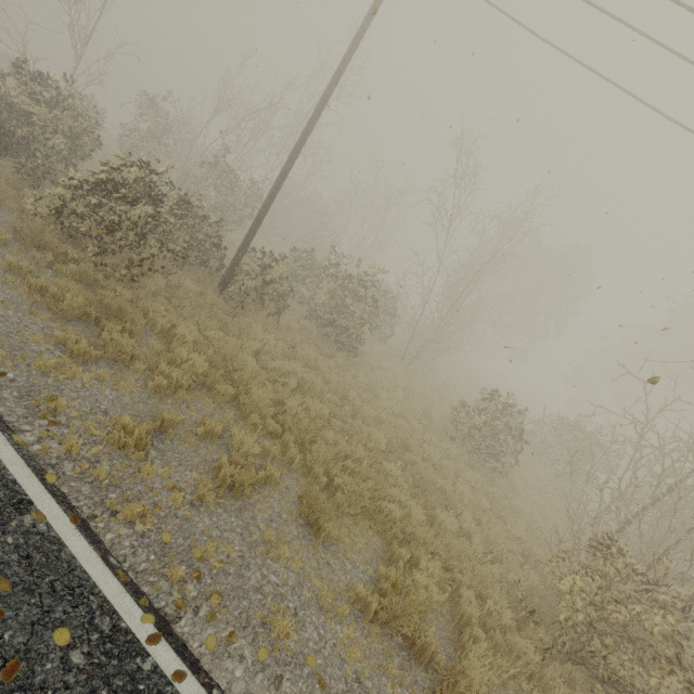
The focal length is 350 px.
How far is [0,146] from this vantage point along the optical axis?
10.3m

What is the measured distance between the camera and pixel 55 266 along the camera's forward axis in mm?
7711

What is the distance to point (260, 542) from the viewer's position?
16.3ft

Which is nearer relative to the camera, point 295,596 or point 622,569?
point 295,596

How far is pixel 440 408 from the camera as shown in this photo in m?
15.4

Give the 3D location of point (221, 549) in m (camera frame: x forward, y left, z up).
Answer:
(4.56, 1.65, -2.66)

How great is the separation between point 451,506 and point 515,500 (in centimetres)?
324

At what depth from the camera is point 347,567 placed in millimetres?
5477

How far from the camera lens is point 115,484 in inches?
177

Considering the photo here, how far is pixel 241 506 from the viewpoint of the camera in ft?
17.4

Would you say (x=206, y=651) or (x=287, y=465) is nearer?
(x=206, y=651)

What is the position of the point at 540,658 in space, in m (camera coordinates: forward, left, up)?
(5.90, -3.29, -5.30)

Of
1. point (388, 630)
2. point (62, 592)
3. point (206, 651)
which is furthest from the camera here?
point (388, 630)

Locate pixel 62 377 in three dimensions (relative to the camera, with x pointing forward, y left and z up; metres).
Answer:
(5.42, 4.45, -0.48)

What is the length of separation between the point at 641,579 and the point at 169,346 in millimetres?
10110

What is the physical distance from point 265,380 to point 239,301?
3.86m

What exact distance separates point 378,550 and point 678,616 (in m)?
4.98

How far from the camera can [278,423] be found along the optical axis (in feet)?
25.7

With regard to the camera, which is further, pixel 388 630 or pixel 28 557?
pixel 388 630

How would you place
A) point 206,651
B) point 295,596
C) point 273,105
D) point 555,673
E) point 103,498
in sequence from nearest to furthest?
point 206,651 < point 103,498 < point 295,596 < point 555,673 < point 273,105

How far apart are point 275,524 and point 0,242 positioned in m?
8.24

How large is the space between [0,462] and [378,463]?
22.7 feet
